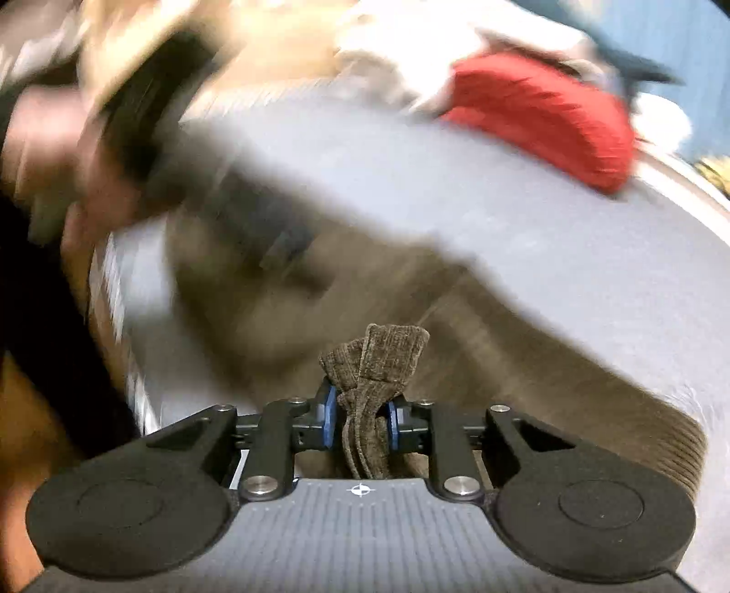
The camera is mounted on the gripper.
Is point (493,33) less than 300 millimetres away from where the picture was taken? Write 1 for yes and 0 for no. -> 0
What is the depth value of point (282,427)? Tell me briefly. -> Point (282,427) sits 8.3 centimetres from the camera.
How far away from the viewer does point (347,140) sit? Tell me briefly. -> Measured from the camera, point (347,140) is 69.6 centimetres away.
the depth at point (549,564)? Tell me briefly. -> Point (549,564) sits 3.4 centimetres from the camera.
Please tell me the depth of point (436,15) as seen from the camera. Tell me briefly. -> Point (436,15) is at a depth of 86.3 centimetres.
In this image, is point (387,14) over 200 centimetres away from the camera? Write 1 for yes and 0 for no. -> 0
